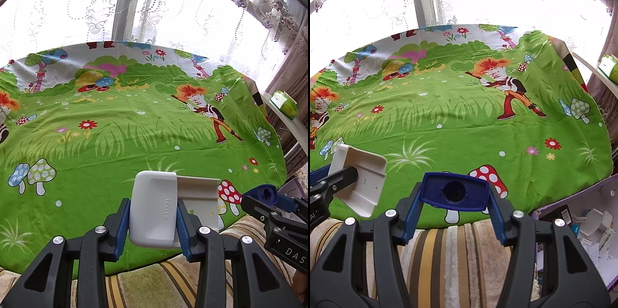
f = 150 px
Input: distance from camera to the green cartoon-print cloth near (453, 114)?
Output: The green cartoon-print cloth near (453, 114) sits about 280 mm away.
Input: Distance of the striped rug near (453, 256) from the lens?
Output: The camera is 111 mm from the striped rug near (453, 256).
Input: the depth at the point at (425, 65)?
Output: 405 mm, roughly.
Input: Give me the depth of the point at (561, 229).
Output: Its depth is about 61 mm.
